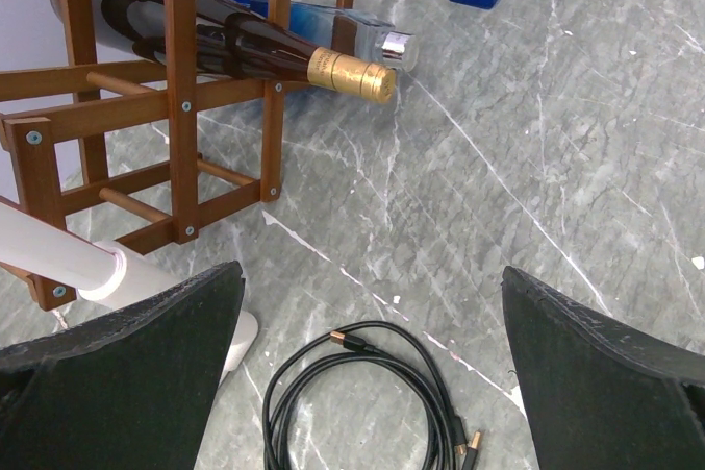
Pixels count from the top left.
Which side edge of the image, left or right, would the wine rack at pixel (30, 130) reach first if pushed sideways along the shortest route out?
Left
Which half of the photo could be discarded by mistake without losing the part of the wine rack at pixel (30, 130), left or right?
Right
